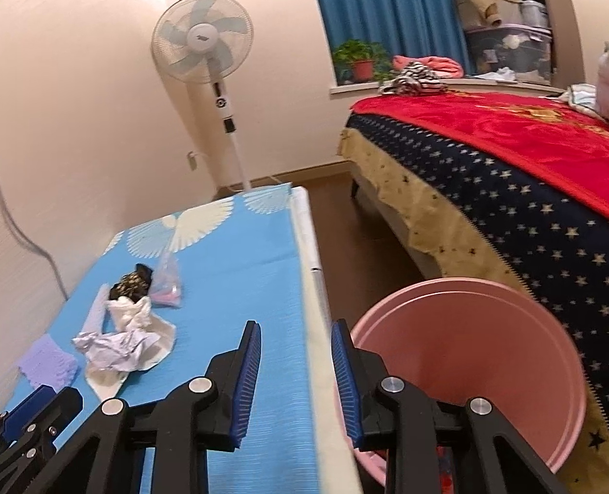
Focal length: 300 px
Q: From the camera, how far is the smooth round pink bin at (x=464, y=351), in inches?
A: About 12.8 inches
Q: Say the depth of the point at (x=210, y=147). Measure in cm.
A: About 151.4 centimetres
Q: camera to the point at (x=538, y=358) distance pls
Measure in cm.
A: About 23.2 centimetres
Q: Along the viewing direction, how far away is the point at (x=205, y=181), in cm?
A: About 147.1 centimetres
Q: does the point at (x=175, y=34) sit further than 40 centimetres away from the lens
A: Yes
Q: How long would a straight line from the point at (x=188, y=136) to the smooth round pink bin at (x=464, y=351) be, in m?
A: About 1.413 metres
